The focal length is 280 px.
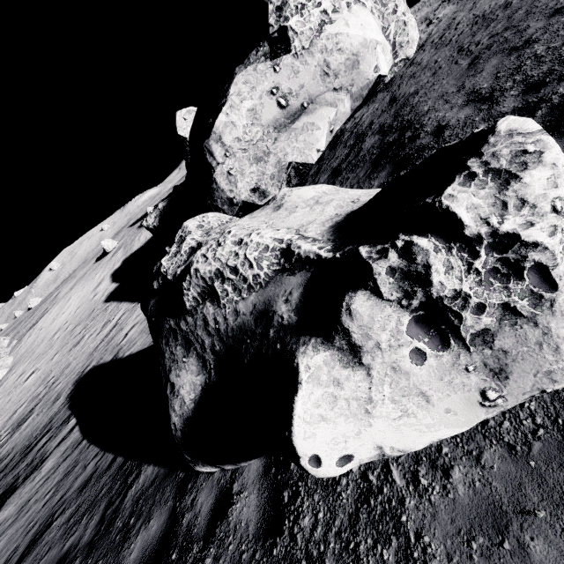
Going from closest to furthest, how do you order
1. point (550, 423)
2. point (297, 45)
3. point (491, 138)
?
point (491, 138) → point (550, 423) → point (297, 45)

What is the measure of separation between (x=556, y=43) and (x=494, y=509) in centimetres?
912

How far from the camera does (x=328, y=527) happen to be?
2705 millimetres

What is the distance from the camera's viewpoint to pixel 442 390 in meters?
2.24

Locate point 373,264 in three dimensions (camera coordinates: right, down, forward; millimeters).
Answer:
(714, -135, 2209)

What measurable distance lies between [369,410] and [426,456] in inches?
32.7

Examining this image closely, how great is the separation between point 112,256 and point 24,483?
105ft

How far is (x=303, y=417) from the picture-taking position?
92.3 inches

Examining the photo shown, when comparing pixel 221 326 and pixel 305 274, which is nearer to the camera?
pixel 305 274

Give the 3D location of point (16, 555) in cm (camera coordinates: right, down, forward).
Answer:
(-728, 749, 772)

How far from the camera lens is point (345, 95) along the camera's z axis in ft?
41.9

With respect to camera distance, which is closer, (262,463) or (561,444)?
(561,444)

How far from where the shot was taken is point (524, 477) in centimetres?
204

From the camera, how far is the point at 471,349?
85.1 inches

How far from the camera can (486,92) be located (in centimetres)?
688

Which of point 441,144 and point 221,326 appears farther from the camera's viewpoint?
point 441,144

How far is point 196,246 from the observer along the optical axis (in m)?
4.82

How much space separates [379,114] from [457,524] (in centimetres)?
1433

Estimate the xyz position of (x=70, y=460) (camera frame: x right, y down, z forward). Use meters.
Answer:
(-7.84, 6.62, 10.47)

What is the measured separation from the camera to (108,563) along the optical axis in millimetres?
4617

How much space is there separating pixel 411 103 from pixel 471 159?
10.6 metres

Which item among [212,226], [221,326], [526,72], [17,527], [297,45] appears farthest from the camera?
[297,45]

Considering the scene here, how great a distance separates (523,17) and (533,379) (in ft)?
39.5
